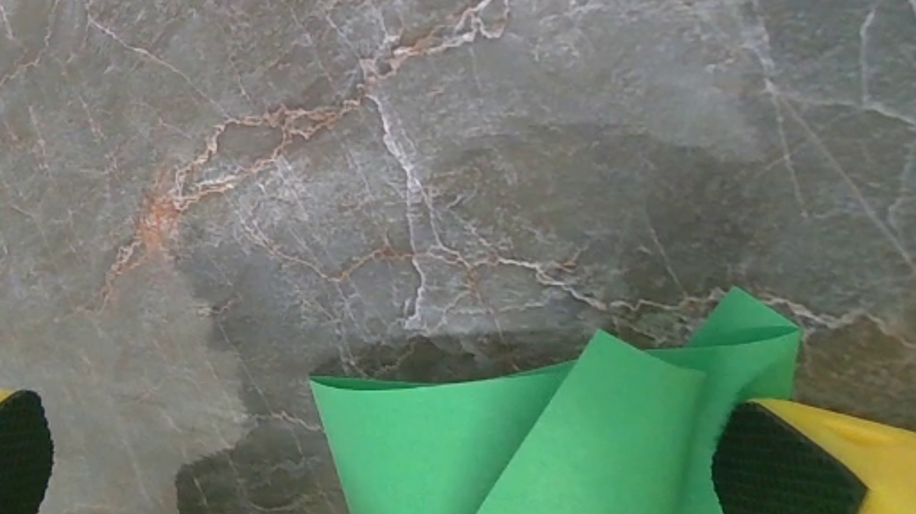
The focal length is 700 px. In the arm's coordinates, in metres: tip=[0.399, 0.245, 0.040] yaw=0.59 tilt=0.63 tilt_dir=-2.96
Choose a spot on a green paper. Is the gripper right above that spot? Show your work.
Green paper: pixel (551, 482)
Where the gripper would land: (469, 356)
Gap right in the picture ≈ 0.017 m
Gap up in the picture ≈ -0.010 m
Picture right, in the arm's axes = (cos(yaw), sin(yaw)) = (cos(0.59), sin(0.59)) = (0.831, 0.556)
Picture up, in the arm's axes = (-sin(yaw), cos(yaw)) = (-0.556, 0.831)
Move = gap right · picture right + gap up · picture up = 0.017 · (0.831, 0.556) + (-0.010) · (-0.556, 0.831) = (0.020, 0.001) m
New position = tip + move = (0.399, 0.245) + (0.020, 0.001) = (0.419, 0.246) m
Distance to move = √(0.020² + 0.001²) = 0.02002 m
Lined up (within 0.02 m)? 0.02002 ≥ 0.02, so no
